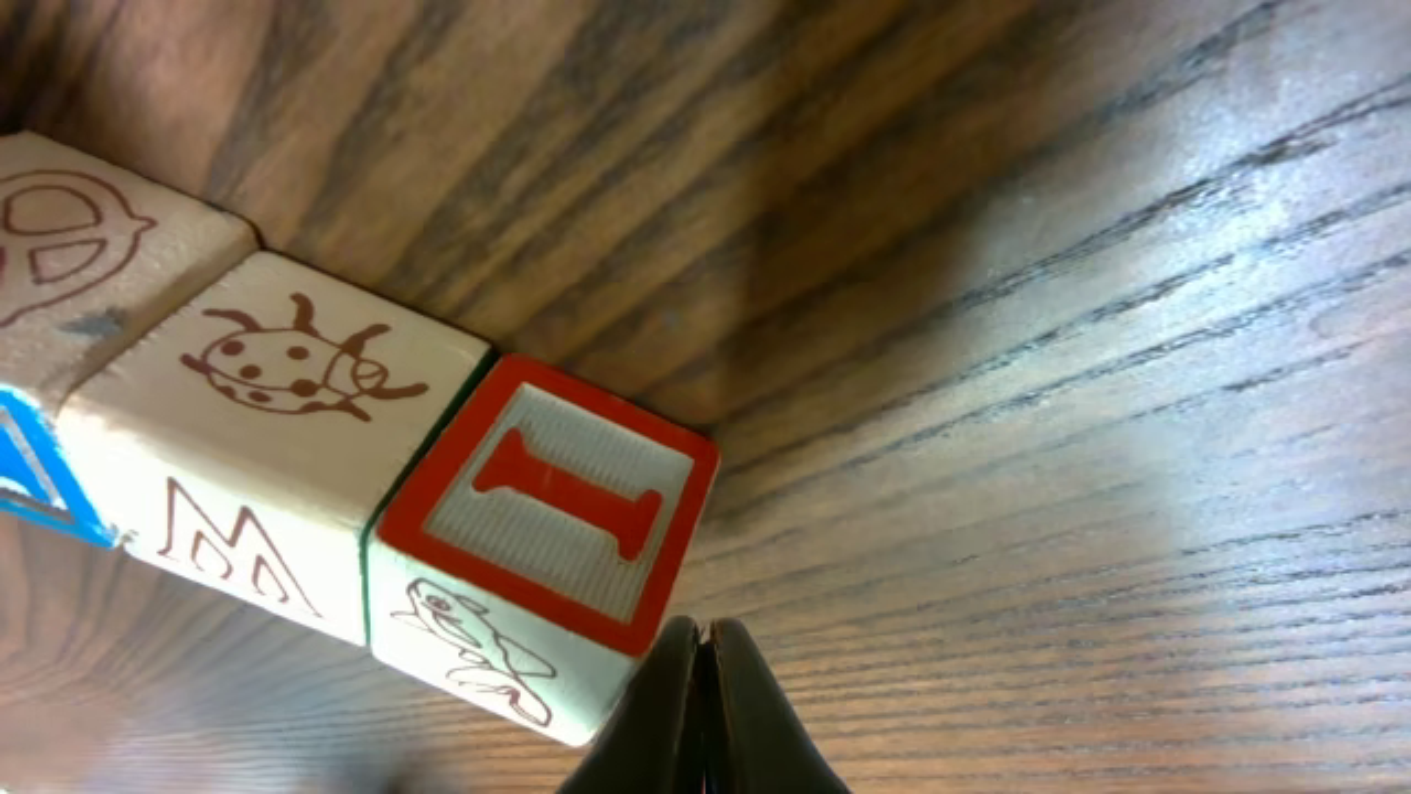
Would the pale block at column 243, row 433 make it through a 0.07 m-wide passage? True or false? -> true
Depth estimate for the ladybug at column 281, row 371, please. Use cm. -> 8 cm
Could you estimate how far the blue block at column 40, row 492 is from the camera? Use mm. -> 79 mm
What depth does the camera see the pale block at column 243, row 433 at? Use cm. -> 7 cm
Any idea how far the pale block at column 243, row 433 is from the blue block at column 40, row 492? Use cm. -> 3 cm
